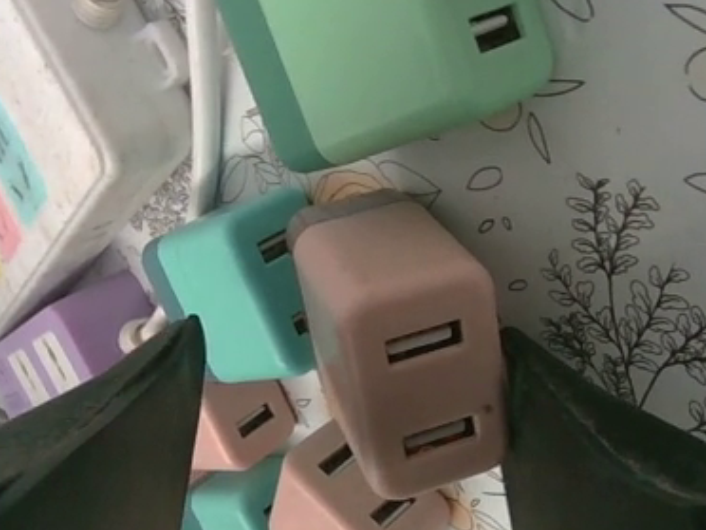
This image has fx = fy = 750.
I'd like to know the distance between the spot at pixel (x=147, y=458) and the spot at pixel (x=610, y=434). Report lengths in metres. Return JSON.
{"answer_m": 0.065}
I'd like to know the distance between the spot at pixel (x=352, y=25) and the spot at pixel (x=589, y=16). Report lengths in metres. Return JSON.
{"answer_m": 0.035}
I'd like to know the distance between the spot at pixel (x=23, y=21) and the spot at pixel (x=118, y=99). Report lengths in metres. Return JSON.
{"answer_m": 0.028}
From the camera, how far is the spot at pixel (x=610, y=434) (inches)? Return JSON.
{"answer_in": 3.5}
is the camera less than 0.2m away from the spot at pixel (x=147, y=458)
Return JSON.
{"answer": true}
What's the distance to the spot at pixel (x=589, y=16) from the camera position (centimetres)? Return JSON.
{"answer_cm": 10.9}
